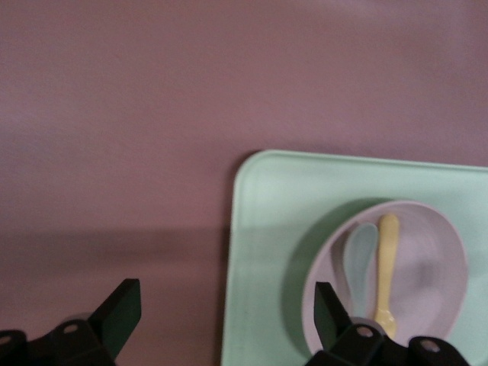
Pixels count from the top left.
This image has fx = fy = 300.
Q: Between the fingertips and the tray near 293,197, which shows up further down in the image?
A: The fingertips.
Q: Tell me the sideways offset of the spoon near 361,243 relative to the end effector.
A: Right by 12.5 centimeters.
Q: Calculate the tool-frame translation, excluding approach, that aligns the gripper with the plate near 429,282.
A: Right by 21.6 centimeters, down by 6.0 centimeters.
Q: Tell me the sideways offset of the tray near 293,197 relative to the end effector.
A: Right by 5.5 centimeters.
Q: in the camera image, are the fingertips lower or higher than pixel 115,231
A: Lower.
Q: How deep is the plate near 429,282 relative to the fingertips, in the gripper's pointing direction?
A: Roughly 16.1 centimeters.
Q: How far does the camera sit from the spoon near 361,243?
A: Roughly 29.4 centimeters.
